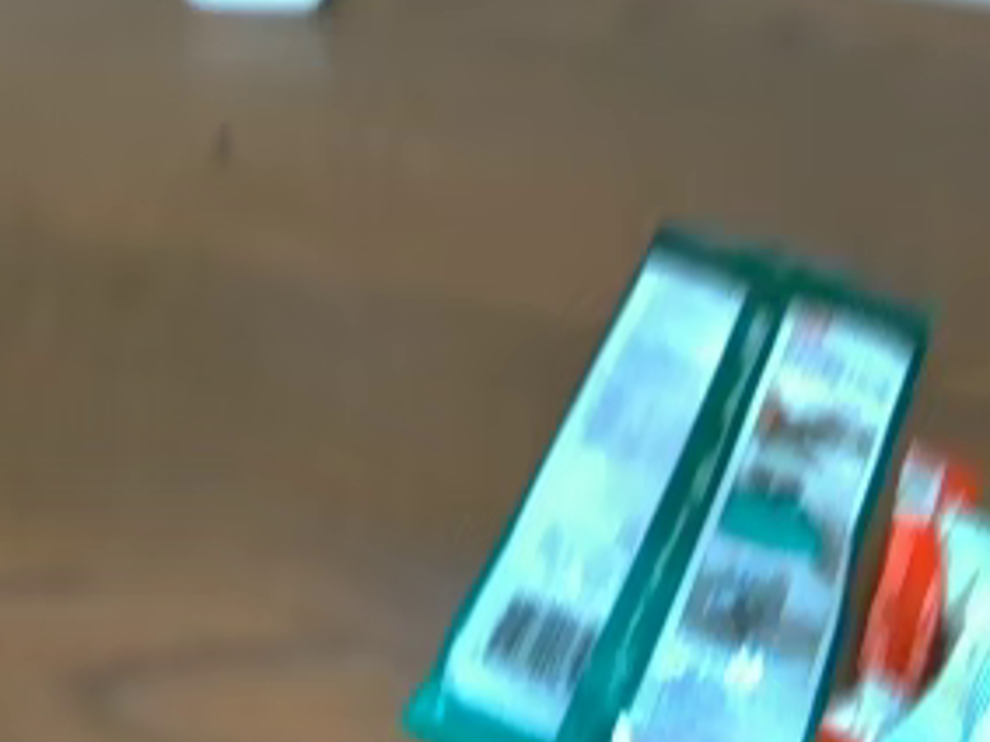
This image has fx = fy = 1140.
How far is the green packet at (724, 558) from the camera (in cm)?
44.8
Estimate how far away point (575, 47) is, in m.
0.68
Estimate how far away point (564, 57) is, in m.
0.68
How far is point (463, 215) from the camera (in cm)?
58.7
